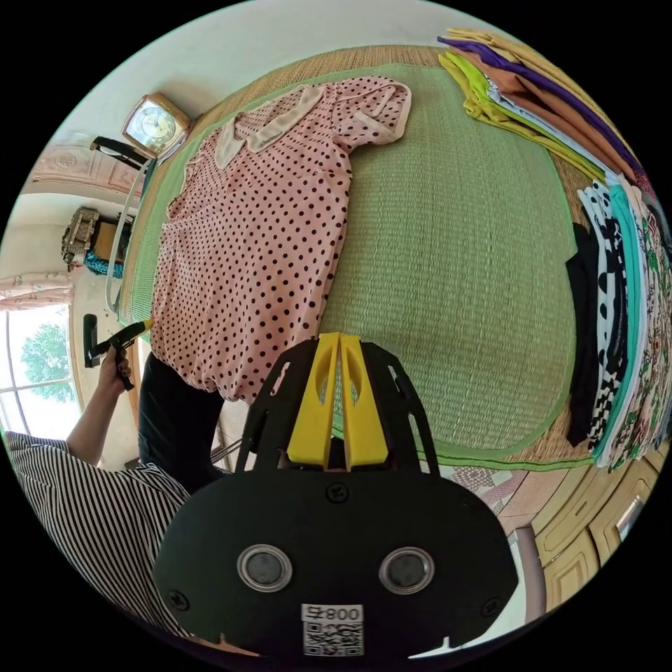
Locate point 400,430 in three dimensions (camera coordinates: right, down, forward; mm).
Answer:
(23, 33, 66)

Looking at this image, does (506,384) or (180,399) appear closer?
(506,384)

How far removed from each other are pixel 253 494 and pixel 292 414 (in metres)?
0.03

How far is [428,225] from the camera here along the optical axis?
0.510ft

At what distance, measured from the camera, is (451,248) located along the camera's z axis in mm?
151

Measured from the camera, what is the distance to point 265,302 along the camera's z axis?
8.15 inches

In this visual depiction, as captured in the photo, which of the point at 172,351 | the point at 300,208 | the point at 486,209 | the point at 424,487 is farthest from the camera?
the point at 172,351

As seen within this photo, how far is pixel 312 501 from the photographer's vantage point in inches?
1.65

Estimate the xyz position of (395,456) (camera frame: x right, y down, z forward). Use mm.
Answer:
(19, 39, 58)

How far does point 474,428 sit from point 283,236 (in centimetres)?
28.6

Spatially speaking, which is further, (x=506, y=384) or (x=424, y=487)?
(x=506, y=384)

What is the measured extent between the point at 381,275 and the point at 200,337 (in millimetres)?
280

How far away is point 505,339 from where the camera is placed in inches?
5.38

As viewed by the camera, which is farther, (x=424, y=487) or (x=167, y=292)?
(x=167, y=292)

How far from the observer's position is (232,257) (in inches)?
9.50

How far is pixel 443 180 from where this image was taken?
145 millimetres

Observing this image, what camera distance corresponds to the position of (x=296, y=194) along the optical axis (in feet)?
0.65

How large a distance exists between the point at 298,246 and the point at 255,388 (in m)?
0.17

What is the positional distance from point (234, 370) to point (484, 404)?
274mm

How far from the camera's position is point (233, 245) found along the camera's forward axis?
240mm

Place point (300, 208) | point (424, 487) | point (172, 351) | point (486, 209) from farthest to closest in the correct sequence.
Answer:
point (172, 351) > point (300, 208) > point (486, 209) > point (424, 487)

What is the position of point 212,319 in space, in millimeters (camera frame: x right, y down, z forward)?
(-184, -32, 252)

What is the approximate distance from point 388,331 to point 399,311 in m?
0.02
